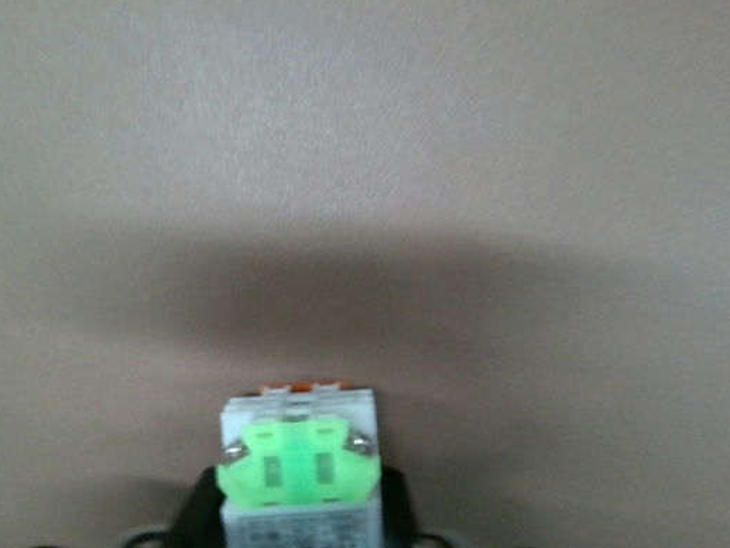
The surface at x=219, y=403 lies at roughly 0.142 m from the camera.
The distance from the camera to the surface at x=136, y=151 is 0.133 m.
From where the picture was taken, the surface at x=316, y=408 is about 0.130 m away.
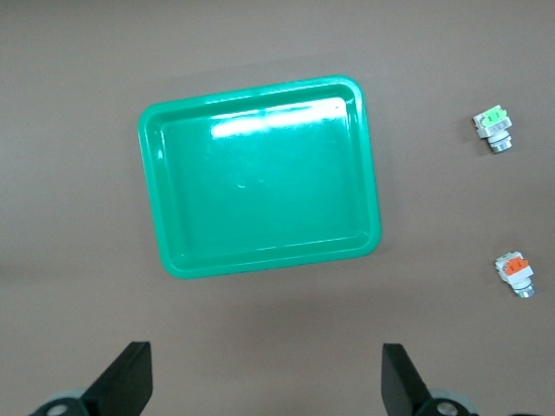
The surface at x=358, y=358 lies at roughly 0.610 m from the camera.
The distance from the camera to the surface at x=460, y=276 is 0.585 m.
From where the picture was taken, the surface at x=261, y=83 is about 0.581 m away.
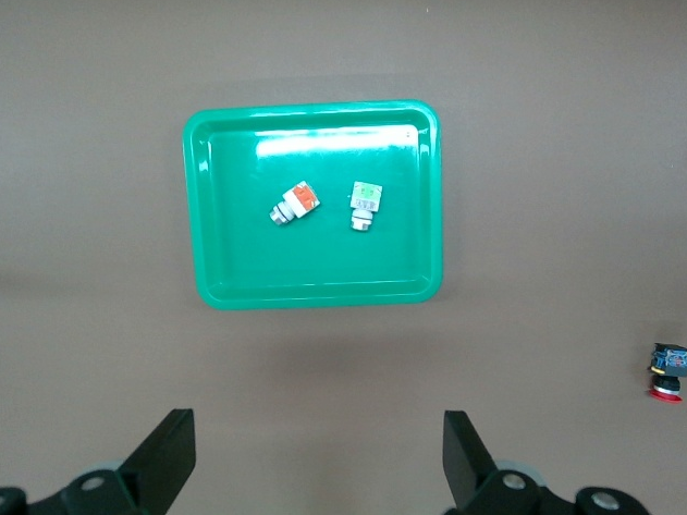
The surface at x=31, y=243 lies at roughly 0.594 m from the camera.
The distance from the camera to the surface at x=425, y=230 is 0.566 m.
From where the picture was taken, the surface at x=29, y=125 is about 0.572 m away.
